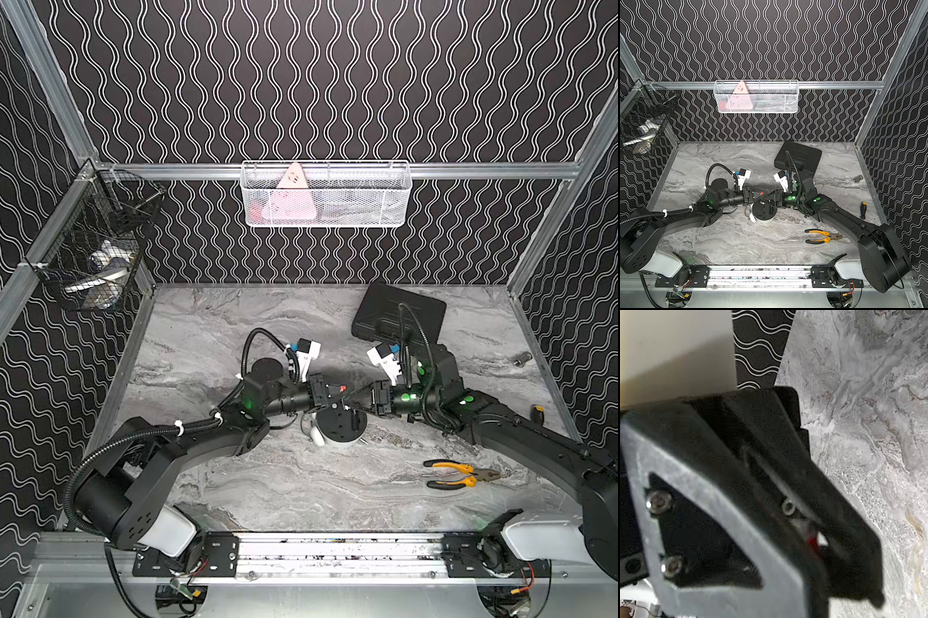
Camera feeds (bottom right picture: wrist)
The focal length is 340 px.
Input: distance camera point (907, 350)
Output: About 32.0 cm
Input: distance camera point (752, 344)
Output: About 67.4 cm
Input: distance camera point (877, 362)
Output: About 36.2 cm
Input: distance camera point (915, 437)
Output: About 29.4 cm
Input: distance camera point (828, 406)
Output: About 44.9 cm
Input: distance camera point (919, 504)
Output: About 28.1 cm
